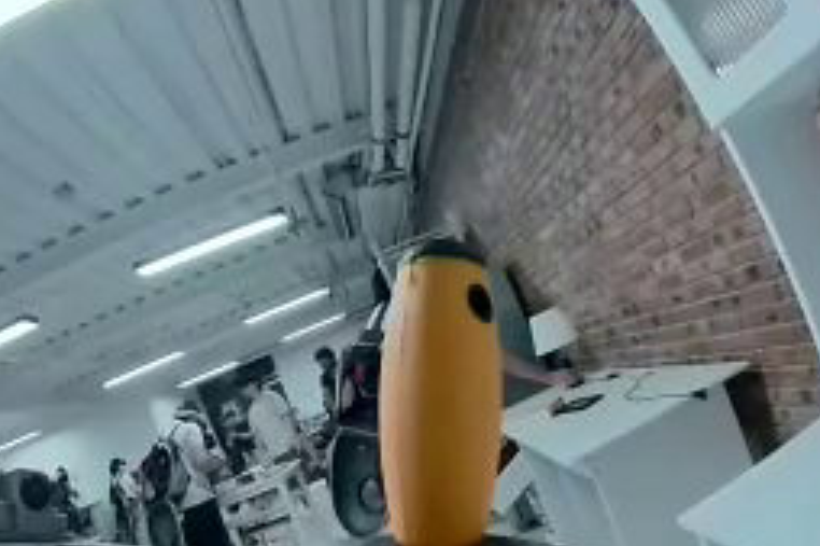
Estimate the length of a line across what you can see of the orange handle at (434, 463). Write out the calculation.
Actual size: about 2.5 cm
Opposite edges: (382, 463), (495, 463)
Apparent size = 495 - 382 = 113 px
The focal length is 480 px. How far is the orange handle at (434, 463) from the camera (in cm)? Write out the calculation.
Depth = focal length * actual size / apparent size = 480 * 2.5 / 113 = 10.6 cm
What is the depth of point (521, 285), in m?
2.814
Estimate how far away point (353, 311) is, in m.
4.146
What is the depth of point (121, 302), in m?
3.925
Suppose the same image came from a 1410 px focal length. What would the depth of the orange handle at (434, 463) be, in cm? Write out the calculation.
Depth = focal length * actual size / apparent size = 1410 * 2.5 / 113 = 31.2 cm
